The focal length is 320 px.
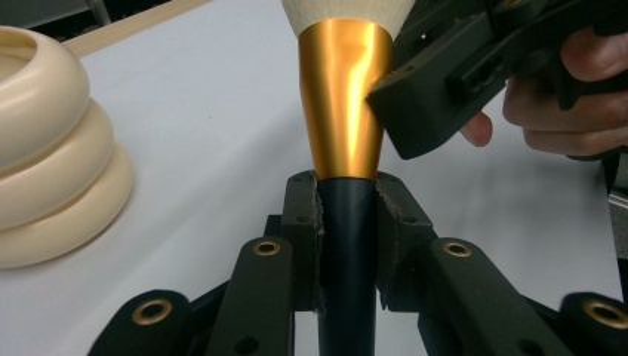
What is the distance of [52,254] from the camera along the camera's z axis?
0.179 m

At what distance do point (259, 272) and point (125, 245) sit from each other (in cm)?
17.5

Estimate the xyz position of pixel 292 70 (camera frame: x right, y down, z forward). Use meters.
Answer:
(-0.023, -0.115, 0.343)

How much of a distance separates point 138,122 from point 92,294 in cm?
15.2

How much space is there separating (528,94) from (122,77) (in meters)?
0.345

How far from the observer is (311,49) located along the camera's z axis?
0.284ft

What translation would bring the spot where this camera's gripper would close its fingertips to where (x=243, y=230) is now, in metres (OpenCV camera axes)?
(-0.055, 0.026, 0.095)

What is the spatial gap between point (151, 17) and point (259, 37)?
0.200m

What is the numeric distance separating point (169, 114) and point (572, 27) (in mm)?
279

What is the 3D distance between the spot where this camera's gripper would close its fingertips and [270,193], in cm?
12.4

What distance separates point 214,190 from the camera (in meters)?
0.229

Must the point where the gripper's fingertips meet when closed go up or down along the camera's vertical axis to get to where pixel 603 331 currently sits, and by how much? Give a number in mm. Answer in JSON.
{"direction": "down", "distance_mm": 17}

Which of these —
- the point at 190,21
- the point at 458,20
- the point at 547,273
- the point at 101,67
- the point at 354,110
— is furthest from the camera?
the point at 190,21

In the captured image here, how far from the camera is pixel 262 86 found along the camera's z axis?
1.052 ft

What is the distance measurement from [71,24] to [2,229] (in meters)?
1.886

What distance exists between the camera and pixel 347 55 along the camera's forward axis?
3.32 inches

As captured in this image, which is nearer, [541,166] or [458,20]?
[458,20]

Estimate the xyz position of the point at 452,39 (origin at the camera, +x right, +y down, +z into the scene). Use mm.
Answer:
(38, -38, 87)

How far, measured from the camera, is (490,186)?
0.246 m

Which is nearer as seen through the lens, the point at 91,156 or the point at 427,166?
the point at 91,156

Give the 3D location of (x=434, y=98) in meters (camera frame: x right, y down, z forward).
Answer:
(0.032, -0.021, 0.086)

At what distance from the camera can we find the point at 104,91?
304 millimetres

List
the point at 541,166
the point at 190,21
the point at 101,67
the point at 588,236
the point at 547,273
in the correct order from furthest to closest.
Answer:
the point at 190,21 → the point at 101,67 → the point at 541,166 → the point at 588,236 → the point at 547,273

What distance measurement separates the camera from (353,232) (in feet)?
0.271

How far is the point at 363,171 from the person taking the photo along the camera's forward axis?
84 mm

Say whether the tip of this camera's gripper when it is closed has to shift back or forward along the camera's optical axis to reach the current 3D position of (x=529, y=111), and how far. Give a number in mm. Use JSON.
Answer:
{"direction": "forward", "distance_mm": 37}
